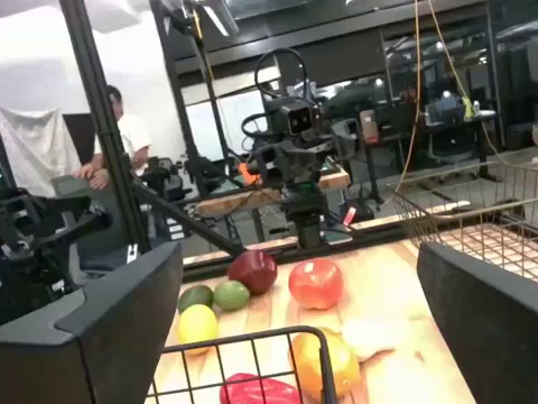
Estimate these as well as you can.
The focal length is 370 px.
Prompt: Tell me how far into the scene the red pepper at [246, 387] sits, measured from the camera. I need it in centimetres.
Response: approx. 31.3 centimetres

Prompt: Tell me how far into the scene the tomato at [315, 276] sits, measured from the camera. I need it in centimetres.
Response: approx. 52.7 centimetres

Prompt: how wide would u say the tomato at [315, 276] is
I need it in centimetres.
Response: approx. 7.7 centimetres

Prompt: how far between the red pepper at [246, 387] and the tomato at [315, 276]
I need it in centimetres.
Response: approx. 23.5 centimetres

